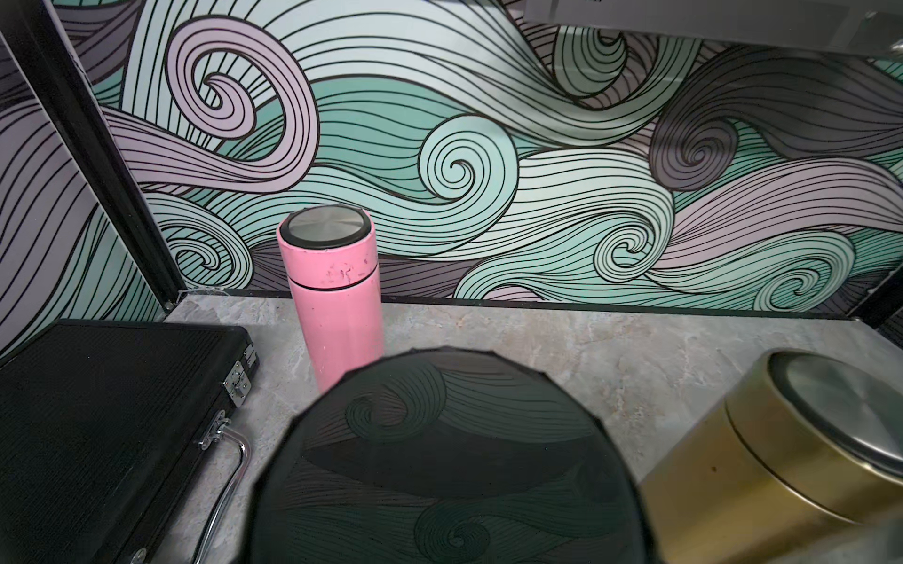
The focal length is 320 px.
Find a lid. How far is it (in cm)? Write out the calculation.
Position in the image: (334, 226)
Edge pixels: (280, 231), (370, 222)
Size in pixels = √((370 - 280)² + (231 - 222)²) = 90 px
True size ≈ 5.8 cm
Depth = focal length × true size / size in pixels = 320 × 5.8 / 90 = 20.6 cm
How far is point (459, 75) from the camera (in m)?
0.369
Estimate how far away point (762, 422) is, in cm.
14.0
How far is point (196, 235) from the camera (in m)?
0.469
